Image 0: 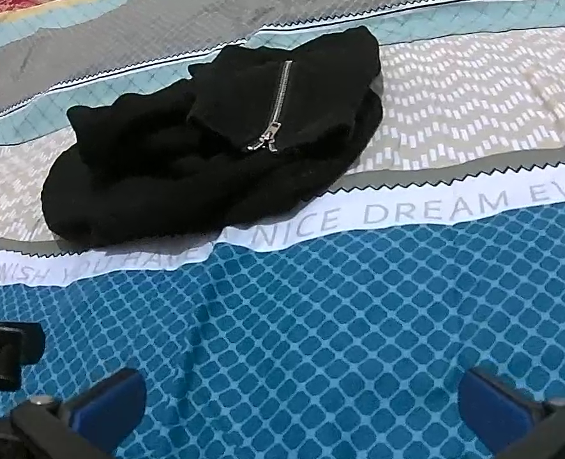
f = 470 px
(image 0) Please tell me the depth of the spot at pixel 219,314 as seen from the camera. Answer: about 10.4 in
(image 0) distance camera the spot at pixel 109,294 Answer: about 12.0 in
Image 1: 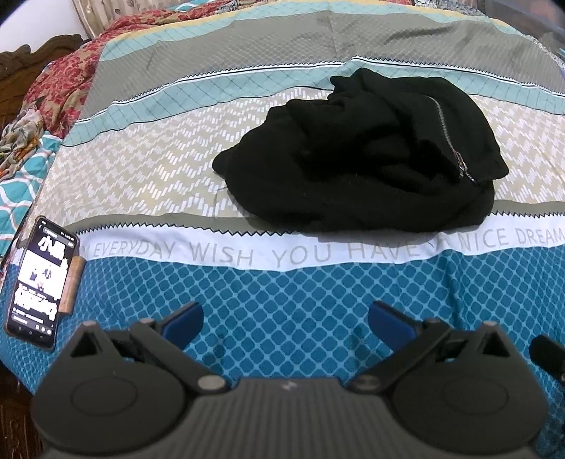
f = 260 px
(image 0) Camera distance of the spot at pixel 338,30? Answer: about 22.2 in
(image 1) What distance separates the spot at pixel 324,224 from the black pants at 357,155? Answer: about 2.5 in
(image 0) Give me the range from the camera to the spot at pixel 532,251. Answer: about 8.8 in
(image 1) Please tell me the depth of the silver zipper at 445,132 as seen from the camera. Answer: about 8.7 in
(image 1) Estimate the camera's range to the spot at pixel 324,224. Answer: about 8.4 in
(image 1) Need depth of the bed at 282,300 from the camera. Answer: about 7.9 in
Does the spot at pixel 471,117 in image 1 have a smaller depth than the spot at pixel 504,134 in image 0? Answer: yes
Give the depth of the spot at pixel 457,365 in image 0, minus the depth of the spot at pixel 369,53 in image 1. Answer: -7.6 in
